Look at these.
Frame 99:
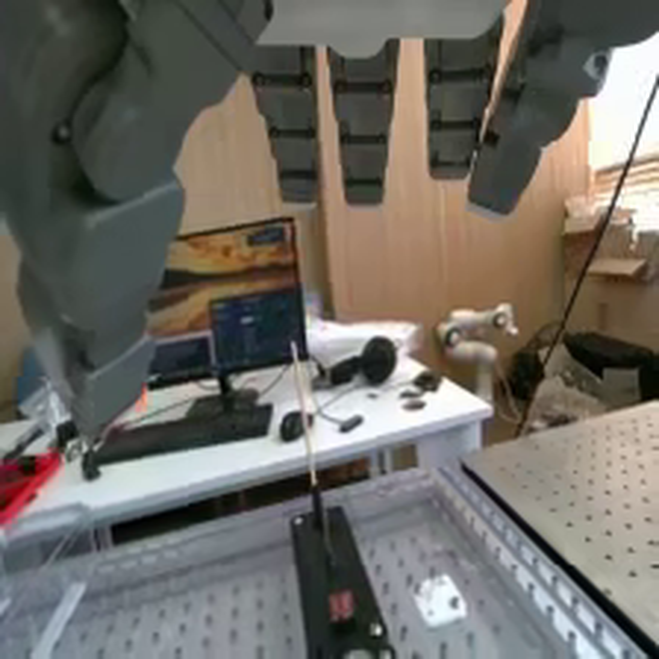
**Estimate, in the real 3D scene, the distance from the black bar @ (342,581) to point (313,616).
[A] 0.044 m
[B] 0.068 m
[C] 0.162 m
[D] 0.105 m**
A

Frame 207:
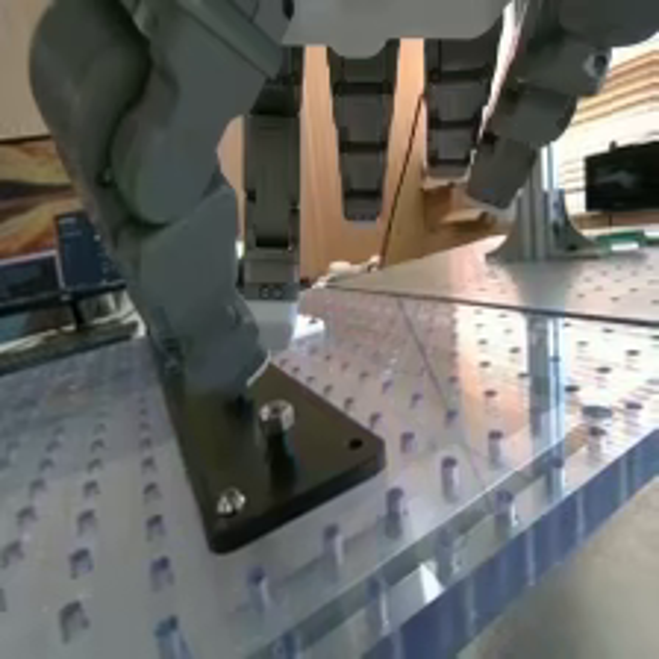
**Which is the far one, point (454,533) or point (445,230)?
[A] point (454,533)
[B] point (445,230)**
B

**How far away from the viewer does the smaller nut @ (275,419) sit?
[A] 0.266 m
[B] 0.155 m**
B

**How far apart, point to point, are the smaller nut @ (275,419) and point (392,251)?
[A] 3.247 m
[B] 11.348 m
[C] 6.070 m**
A

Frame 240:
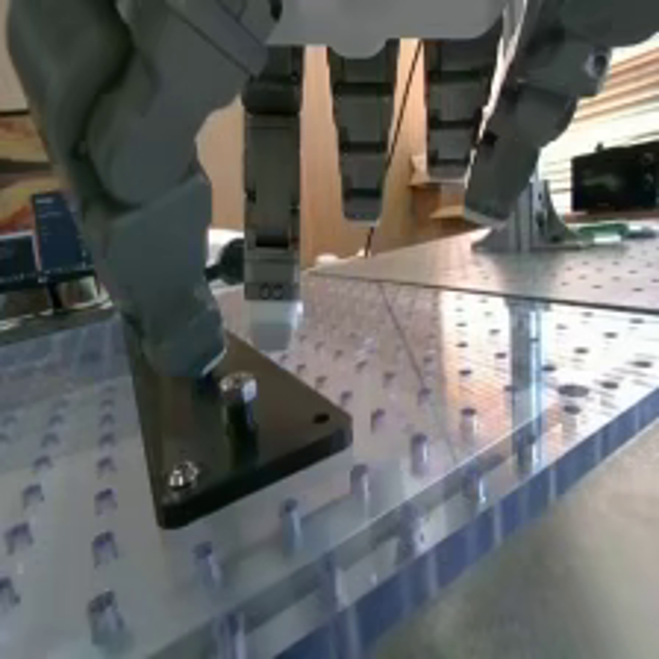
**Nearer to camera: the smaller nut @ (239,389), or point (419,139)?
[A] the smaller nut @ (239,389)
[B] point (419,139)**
A

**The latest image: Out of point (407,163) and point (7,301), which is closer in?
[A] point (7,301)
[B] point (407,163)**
A

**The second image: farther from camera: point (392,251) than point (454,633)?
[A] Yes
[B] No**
A

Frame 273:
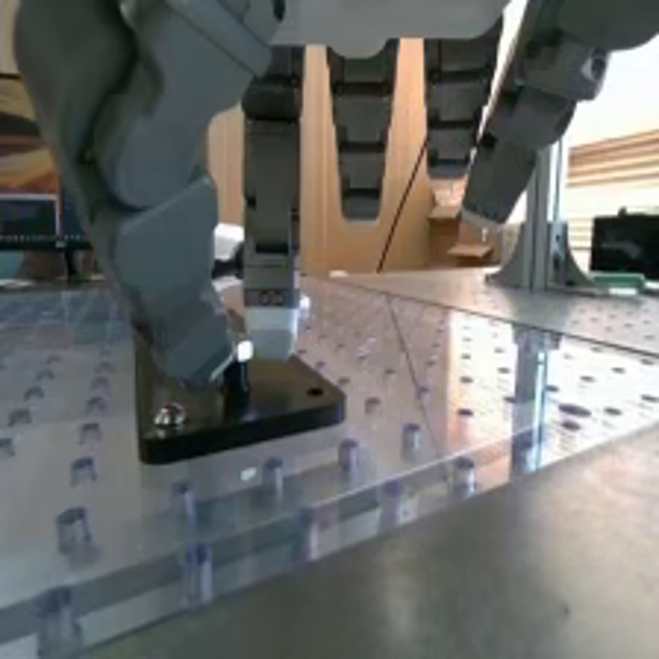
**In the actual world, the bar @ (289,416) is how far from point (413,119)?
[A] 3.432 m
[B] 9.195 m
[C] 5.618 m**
A

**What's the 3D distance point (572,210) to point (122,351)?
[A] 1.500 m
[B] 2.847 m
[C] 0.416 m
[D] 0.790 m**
B

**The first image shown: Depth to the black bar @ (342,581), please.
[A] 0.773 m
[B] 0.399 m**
B

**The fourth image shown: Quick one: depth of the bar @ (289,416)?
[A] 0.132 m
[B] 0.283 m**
A

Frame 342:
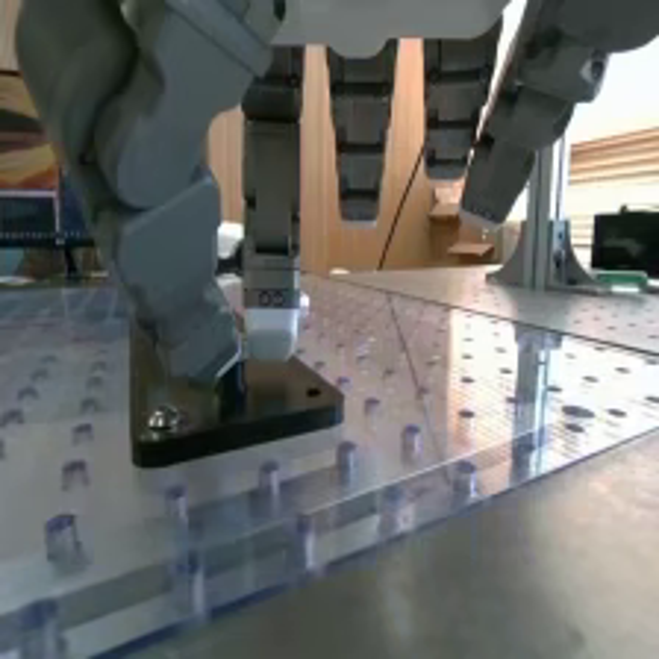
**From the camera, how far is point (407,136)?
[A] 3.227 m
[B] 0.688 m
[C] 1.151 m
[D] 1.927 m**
A

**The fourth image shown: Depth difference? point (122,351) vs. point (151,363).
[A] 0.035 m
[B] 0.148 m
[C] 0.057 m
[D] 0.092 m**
C

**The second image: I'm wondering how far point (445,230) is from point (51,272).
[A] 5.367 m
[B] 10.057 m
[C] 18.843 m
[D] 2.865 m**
D

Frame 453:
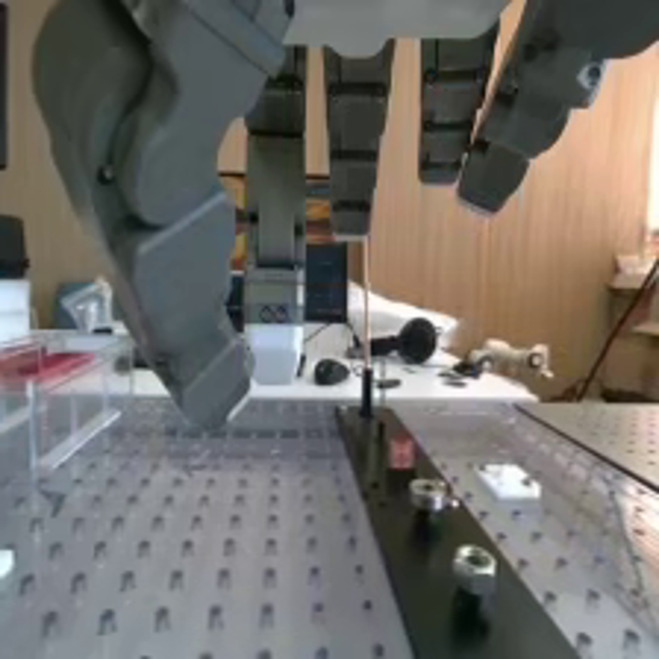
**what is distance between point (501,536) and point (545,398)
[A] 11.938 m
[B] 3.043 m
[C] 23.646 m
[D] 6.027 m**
B

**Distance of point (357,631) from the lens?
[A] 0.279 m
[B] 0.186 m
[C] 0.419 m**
B

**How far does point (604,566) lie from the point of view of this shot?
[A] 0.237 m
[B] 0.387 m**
A

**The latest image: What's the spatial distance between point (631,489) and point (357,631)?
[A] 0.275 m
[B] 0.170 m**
A

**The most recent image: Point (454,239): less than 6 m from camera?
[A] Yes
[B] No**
A

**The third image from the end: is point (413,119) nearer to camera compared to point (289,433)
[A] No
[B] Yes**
A

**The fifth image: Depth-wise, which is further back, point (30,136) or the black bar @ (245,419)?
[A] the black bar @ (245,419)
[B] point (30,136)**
B

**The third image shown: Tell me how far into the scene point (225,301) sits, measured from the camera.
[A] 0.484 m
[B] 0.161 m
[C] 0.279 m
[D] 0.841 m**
A

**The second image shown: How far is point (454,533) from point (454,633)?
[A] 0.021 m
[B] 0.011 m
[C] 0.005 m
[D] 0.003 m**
A

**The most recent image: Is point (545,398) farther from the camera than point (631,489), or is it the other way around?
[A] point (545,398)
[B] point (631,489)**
A

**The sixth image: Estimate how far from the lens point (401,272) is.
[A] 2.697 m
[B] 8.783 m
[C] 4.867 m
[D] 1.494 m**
A

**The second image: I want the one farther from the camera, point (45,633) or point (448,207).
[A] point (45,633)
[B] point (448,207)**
B

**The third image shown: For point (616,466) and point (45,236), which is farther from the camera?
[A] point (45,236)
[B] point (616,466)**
A

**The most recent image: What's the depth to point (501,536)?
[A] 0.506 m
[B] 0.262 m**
B

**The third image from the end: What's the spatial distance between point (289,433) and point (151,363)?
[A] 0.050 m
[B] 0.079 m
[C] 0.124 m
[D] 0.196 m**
B

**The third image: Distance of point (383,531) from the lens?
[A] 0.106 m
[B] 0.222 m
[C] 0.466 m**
A

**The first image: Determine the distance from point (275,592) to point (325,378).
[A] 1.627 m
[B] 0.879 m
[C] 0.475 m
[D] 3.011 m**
B

